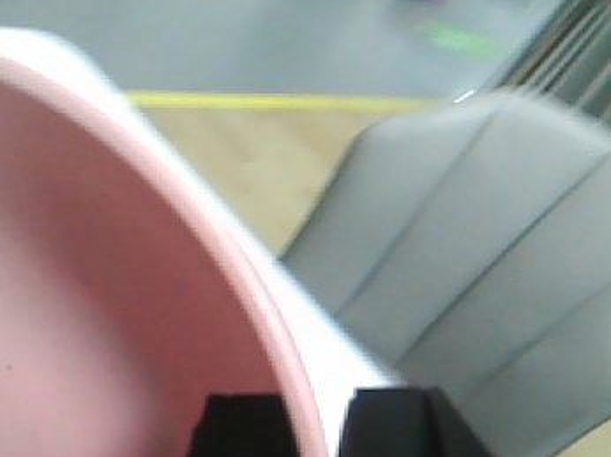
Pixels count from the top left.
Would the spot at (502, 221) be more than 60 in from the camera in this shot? No.
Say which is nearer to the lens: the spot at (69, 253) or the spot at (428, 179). The spot at (69, 253).
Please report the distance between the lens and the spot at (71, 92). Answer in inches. 4.8 in.
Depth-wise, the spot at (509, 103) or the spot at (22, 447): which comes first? The spot at (22, 447).
